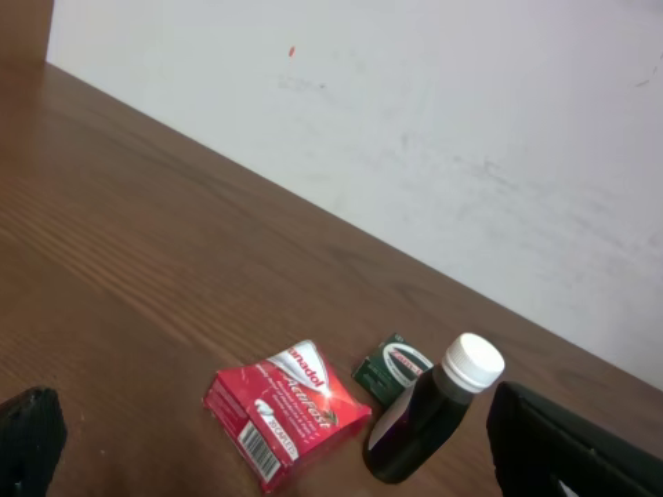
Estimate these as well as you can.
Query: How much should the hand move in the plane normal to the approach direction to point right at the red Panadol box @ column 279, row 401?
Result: Right: 9 millimetres; down: 130 millimetres
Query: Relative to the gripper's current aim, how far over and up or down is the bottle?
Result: Right: 95 millimetres; down: 142 millimetres
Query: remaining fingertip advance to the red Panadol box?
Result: 134 millimetres
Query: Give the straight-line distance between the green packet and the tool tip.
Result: 290 millimetres
